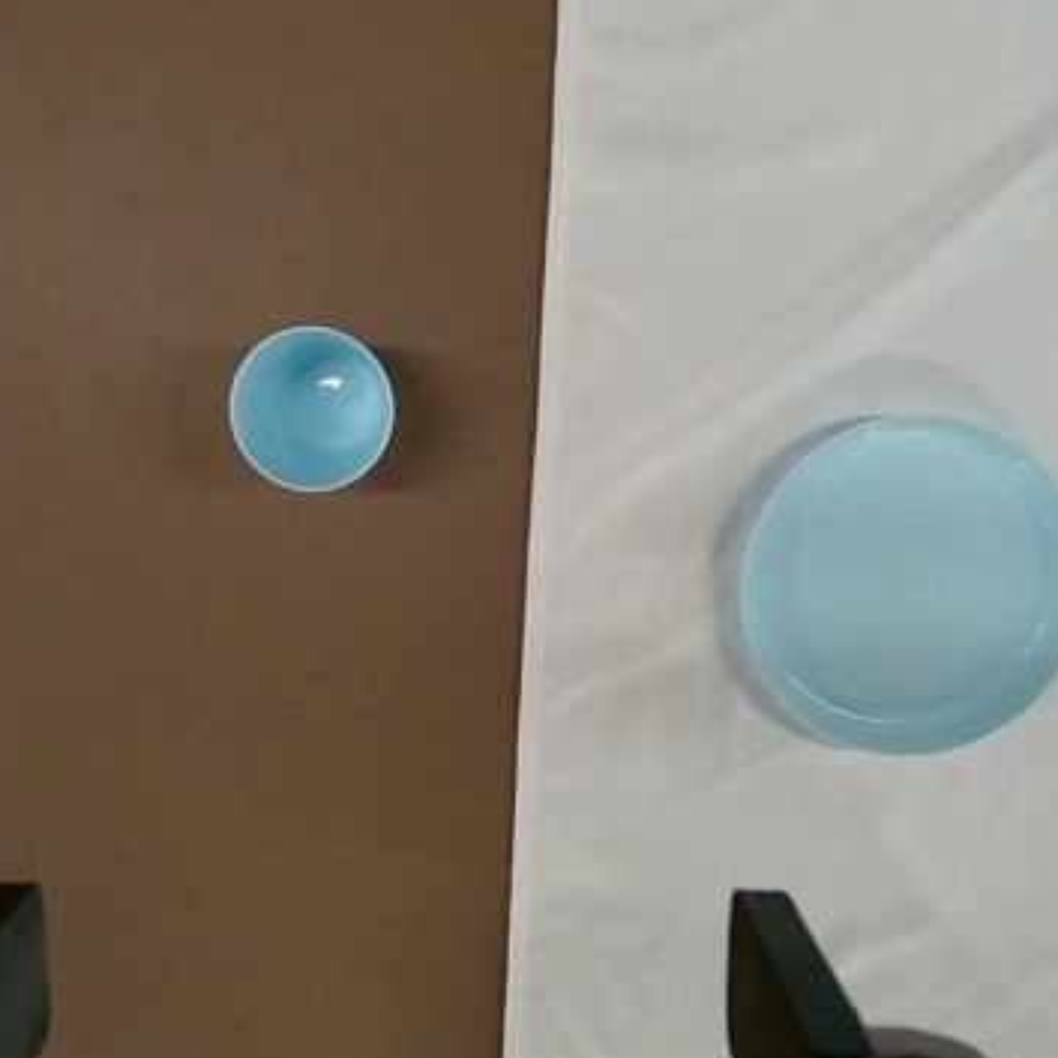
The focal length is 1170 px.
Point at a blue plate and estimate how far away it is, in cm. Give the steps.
Position in the image: (912, 582)
Endpoints: (912, 418), (912, 753)
Apparent span = 753 - 418 = 335 px
Actual span ≈ 18.4 cm
Distance = focal length * actual span / apparent span = 1170 * 18.4 / 335 = 64.3 cm
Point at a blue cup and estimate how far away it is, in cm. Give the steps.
Position in the image: (310, 406)
Endpoints: (229, 410), (394, 410)
Apparent span = 394 - 229 = 165 px
Actual span ≈ 8.7 cm
Distance = focal length * actual span / apparent span = 1170 * 8.7 / 165 = 61.7 cm
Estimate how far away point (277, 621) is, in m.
0.638
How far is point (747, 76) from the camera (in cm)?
59.8
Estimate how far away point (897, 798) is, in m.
0.649
